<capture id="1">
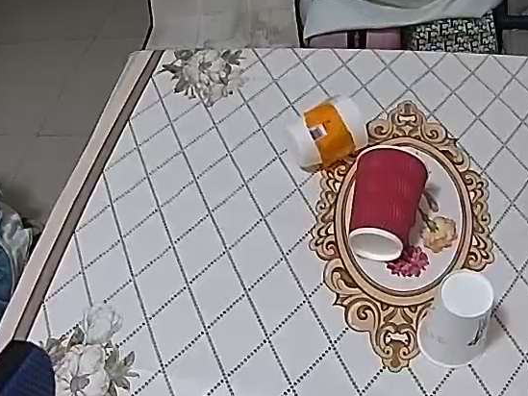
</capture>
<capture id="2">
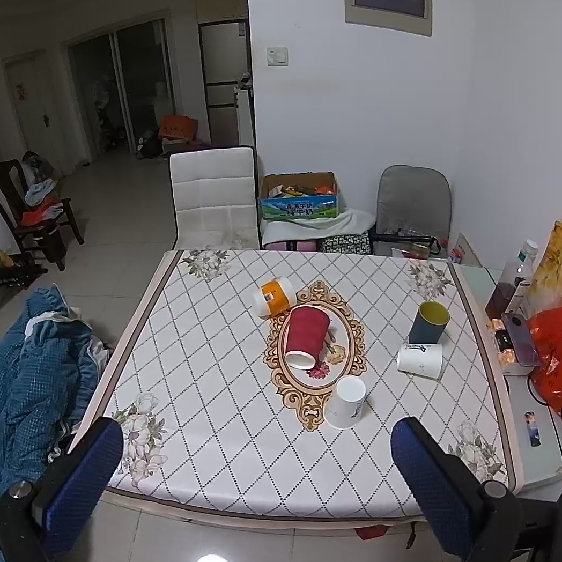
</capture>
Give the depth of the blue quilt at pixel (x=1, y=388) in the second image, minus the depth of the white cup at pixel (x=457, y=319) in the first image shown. 482 millimetres
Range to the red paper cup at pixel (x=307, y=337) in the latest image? 652 millimetres
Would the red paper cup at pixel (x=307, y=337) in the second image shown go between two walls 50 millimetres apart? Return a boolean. false
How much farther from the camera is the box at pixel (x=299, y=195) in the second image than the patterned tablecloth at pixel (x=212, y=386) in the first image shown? 828 millimetres
